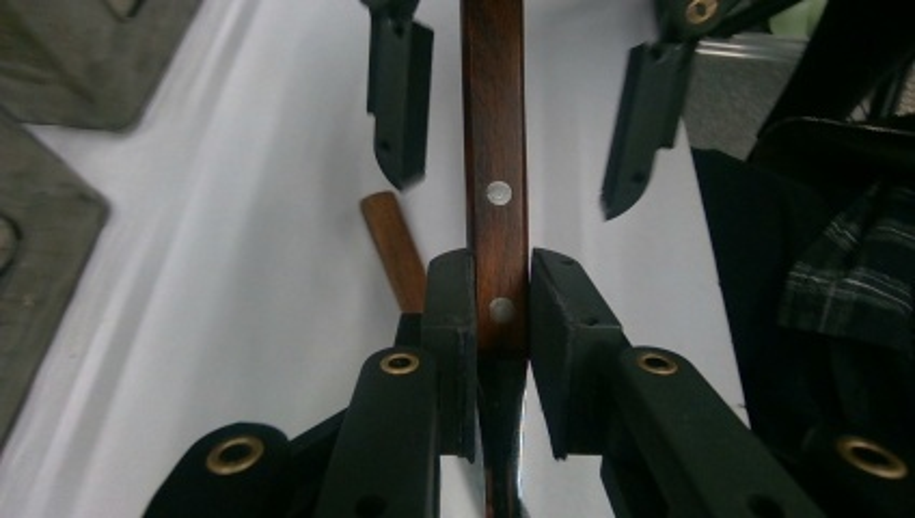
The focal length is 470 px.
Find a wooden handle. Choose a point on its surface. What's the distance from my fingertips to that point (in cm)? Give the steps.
Where the fingertips would meet: pixel (497, 290), depth ≈ 11.4 cm
Wooden handle: pixel (383, 214), depth ≈ 19.3 cm
Ahead = object depth − fingertip depth = 19.3 − 11.4 = 7.9 cm
Right of the fingertips ≈ -4.0 cm
Down from the fingertips ≈ -2.6 cm
Total distance = √(ahead² + right² + down²) = √(7.9² + (-4.0)² + (-2.6)²) = 9.2 cm
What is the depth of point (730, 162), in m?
0.317
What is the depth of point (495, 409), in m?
0.093
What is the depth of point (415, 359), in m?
0.070
